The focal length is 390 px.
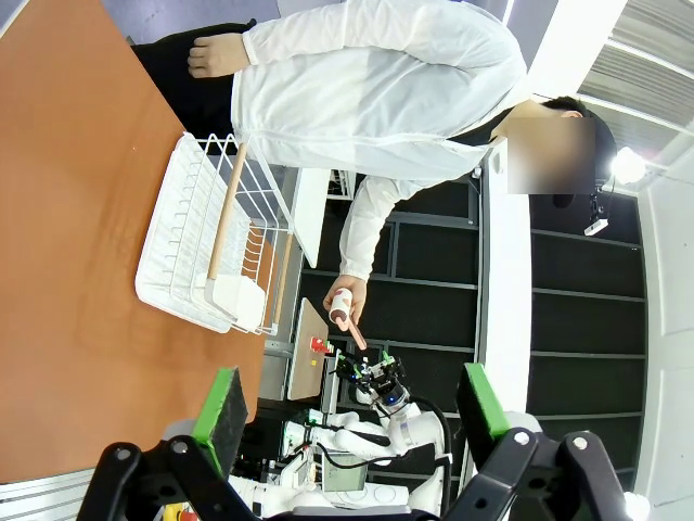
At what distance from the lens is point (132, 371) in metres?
0.56

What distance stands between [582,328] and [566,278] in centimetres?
46.9

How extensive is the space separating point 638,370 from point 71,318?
4.01 metres

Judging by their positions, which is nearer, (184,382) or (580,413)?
(184,382)

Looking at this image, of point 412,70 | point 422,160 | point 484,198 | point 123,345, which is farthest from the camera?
point 484,198

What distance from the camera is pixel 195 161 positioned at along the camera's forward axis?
2.378ft

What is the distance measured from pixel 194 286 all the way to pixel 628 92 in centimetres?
330.4

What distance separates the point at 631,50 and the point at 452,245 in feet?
7.29

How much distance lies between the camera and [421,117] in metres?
0.77

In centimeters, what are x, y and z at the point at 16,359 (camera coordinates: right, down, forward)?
(-36.3, 10.3, 31.4)

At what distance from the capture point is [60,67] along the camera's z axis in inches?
12.96

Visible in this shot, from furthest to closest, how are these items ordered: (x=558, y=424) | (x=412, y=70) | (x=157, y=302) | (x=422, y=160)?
(x=558, y=424) > (x=422, y=160) > (x=412, y=70) > (x=157, y=302)

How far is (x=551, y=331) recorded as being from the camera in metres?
3.01

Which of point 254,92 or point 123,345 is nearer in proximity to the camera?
point 123,345

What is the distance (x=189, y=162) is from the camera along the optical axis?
70.2 cm

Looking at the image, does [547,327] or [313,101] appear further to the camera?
[547,327]

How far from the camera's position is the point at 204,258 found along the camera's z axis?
0.81 metres

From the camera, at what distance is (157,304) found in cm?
62.3

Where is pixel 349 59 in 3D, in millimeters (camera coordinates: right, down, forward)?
(6, -431, 742)

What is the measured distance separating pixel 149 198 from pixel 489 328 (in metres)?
2.90

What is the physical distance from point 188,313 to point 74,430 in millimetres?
367

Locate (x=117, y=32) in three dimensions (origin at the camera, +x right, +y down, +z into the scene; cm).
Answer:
(-32.1, -32.8, 41.4)

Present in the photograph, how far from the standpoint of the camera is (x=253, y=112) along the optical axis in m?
0.80
